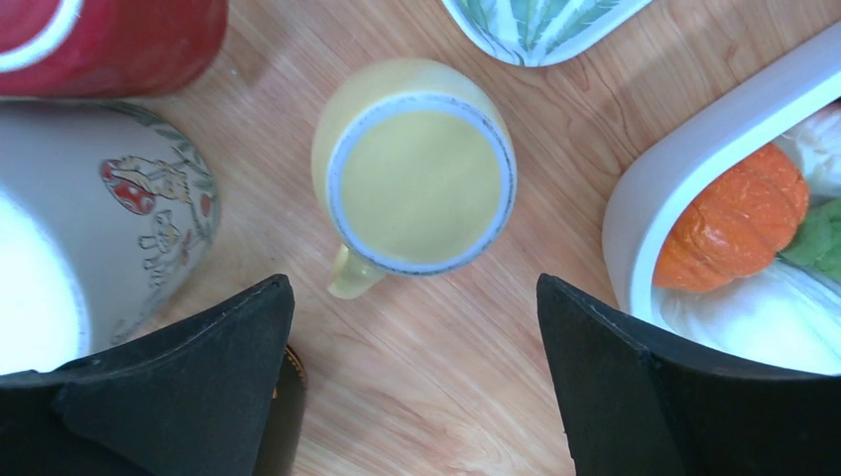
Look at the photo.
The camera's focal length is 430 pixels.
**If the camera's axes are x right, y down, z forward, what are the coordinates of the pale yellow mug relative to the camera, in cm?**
(0.0, -1.9, 12.3)

